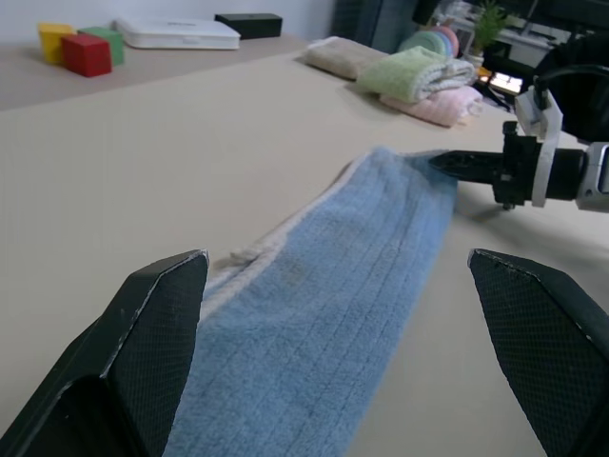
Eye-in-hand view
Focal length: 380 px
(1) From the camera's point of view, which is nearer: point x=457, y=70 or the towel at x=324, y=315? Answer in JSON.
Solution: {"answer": "towel at x=324, y=315"}
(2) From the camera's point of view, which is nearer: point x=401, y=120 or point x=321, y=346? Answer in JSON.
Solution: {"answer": "point x=321, y=346"}
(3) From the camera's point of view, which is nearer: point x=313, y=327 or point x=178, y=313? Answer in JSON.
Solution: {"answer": "point x=178, y=313"}
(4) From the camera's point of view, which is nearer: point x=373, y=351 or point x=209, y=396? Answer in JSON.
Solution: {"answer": "point x=209, y=396"}
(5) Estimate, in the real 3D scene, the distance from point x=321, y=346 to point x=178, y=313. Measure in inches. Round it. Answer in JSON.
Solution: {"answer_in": 5}
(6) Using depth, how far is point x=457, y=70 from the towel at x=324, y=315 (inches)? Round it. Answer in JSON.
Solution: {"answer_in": 21}
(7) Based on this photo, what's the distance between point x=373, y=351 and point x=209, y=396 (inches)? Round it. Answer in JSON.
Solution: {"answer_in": 4}
